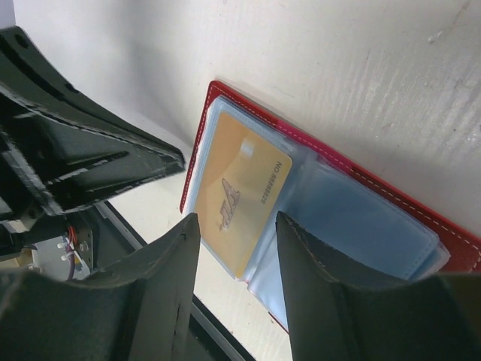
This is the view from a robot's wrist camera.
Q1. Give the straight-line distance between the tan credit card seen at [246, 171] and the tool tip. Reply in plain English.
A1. My estimate: 2.7 centimeters.

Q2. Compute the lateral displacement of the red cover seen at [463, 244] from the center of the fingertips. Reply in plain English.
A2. Best guess: 8.1 centimeters to the right.

